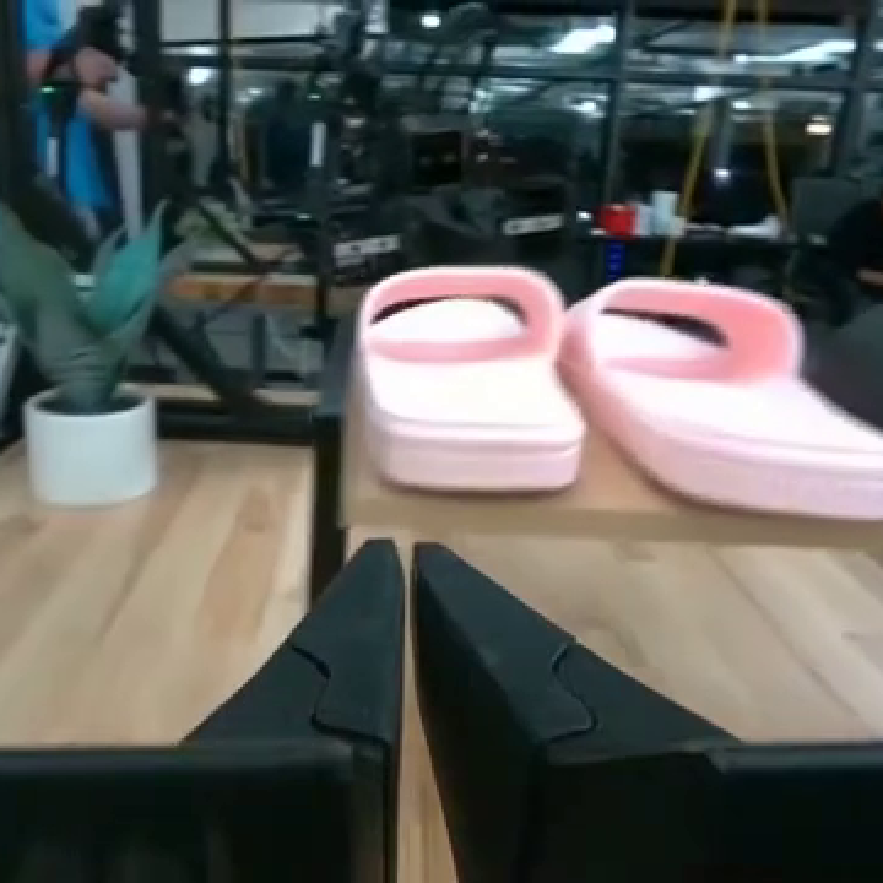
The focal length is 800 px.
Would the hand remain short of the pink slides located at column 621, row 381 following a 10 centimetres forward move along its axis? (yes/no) yes
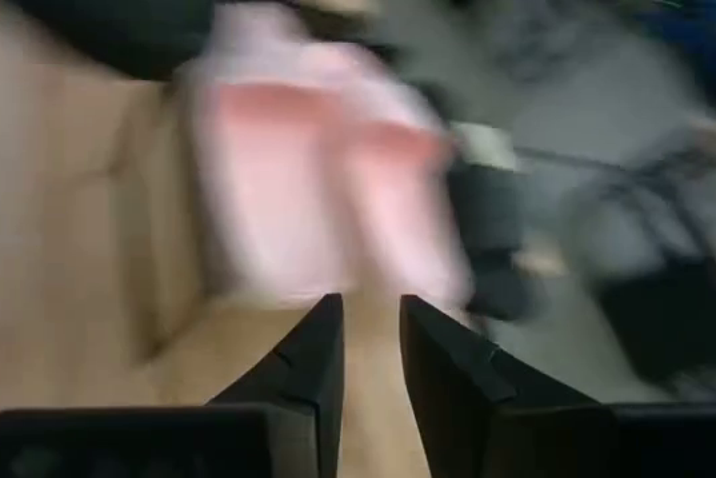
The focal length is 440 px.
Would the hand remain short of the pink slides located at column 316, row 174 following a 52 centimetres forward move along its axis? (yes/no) no
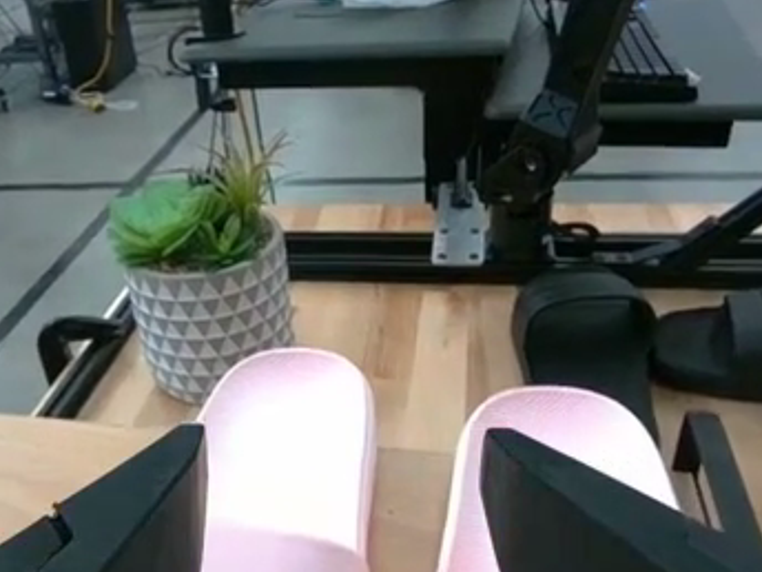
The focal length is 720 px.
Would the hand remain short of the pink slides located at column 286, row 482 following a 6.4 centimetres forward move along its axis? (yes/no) yes
